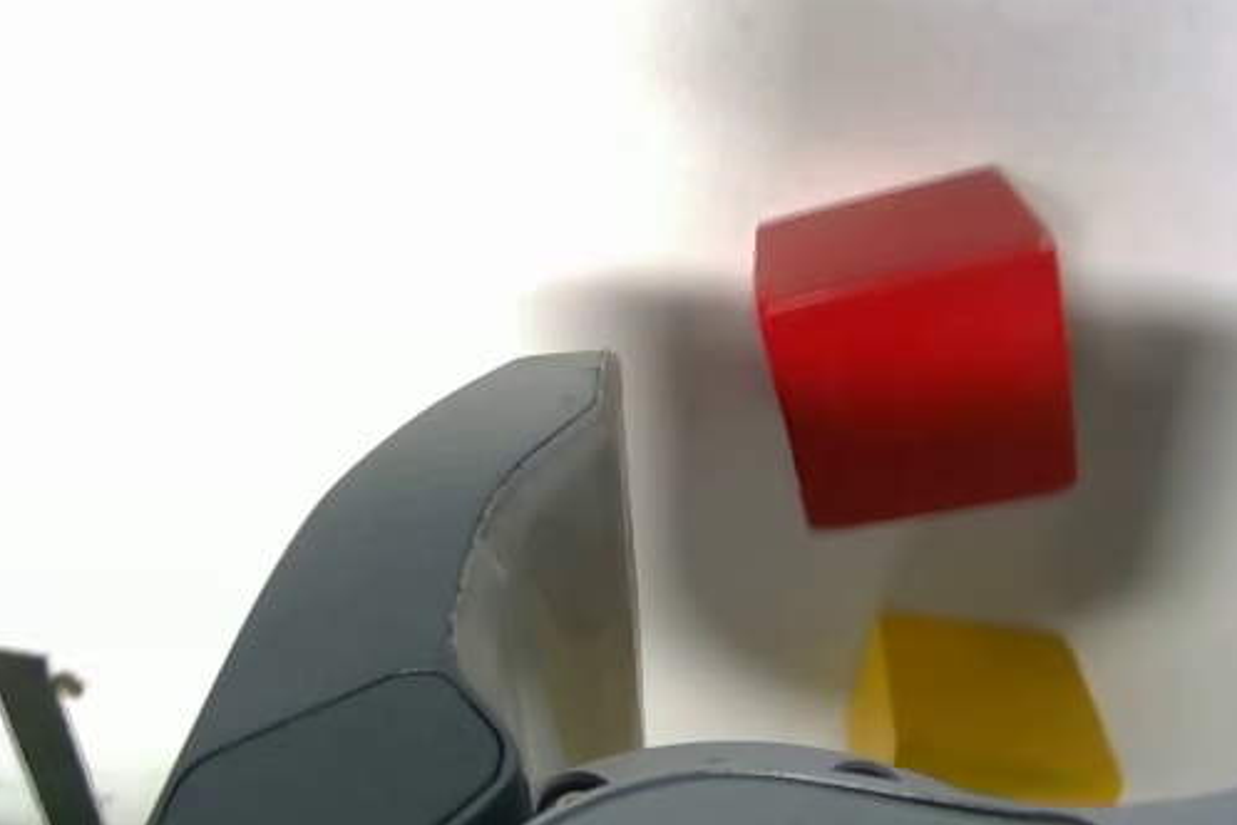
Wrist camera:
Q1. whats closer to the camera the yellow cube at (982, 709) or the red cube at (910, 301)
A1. the red cube

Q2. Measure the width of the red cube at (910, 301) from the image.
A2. 1.6 inches

